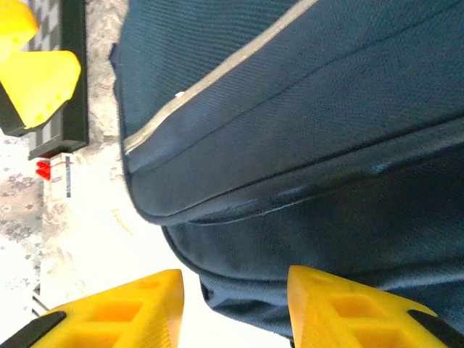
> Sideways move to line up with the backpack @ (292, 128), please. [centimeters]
2.0 cm to the right
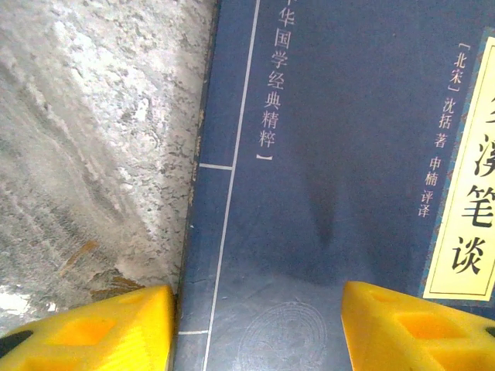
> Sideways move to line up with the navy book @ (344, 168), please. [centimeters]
2.8 cm to the right
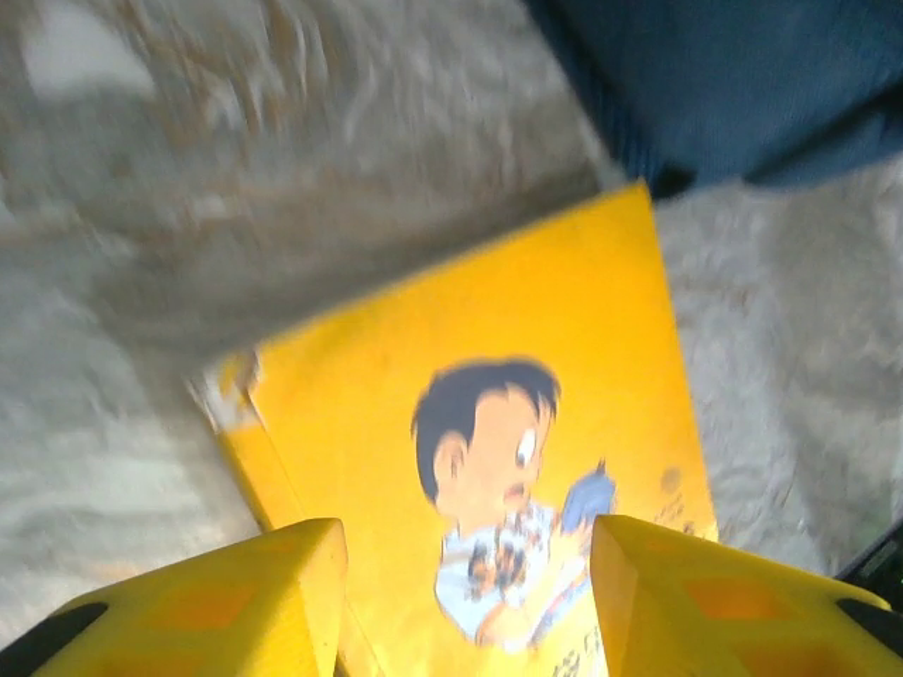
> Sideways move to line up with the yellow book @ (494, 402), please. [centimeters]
1.0 cm to the right
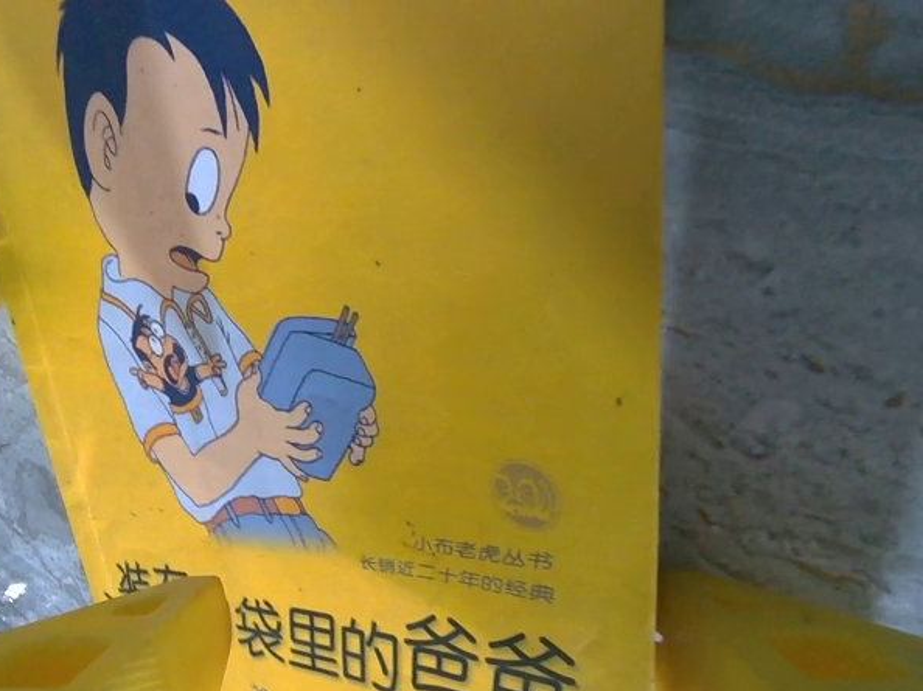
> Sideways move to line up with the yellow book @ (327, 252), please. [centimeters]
1.6 cm to the left
